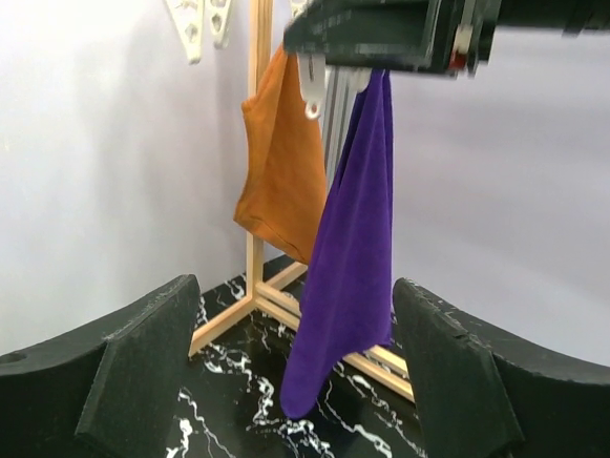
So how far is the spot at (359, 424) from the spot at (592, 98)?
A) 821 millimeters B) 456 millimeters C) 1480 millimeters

B

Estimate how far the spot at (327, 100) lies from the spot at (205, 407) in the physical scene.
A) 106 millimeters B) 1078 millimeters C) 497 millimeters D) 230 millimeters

C

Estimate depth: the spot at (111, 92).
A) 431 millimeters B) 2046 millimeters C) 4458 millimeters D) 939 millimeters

A

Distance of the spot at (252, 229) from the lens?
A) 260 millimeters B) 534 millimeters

B

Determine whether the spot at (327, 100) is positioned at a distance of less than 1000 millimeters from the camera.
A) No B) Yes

B

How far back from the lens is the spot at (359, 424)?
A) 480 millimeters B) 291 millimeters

A

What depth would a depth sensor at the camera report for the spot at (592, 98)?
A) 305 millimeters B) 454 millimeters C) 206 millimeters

B

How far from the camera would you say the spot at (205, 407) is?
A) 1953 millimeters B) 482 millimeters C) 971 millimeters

B

